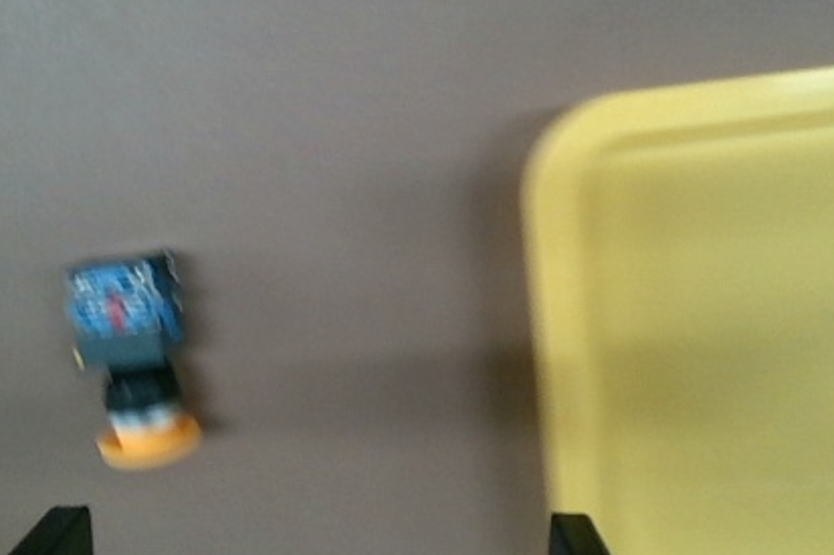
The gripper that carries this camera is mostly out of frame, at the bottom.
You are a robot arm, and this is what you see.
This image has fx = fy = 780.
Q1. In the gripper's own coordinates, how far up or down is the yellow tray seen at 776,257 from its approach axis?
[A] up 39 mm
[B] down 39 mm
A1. [A]

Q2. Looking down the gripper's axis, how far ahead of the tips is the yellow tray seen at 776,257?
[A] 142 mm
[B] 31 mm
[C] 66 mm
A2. [A]

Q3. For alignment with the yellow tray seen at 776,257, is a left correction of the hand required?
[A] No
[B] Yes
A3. [A]

